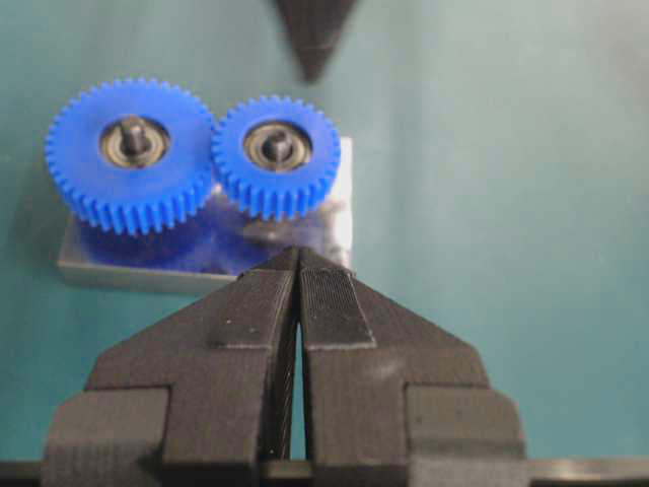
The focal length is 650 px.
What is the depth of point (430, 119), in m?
0.415
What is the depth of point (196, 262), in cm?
32.8
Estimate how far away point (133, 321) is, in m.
0.329
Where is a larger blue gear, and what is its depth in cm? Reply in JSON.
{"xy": [120, 200], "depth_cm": 29.0}
